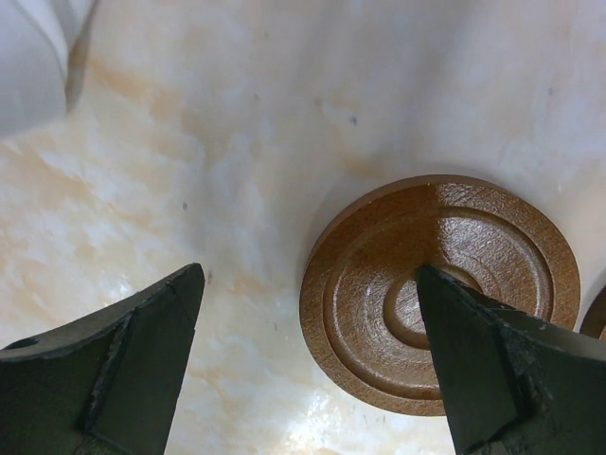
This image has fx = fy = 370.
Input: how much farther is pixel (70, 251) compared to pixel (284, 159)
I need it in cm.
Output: around 2.6 centimetres
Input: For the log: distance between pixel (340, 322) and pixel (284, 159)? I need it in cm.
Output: around 7.1 centimetres
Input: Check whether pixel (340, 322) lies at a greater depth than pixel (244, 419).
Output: no
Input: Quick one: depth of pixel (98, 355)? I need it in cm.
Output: around 7.8 centimetres
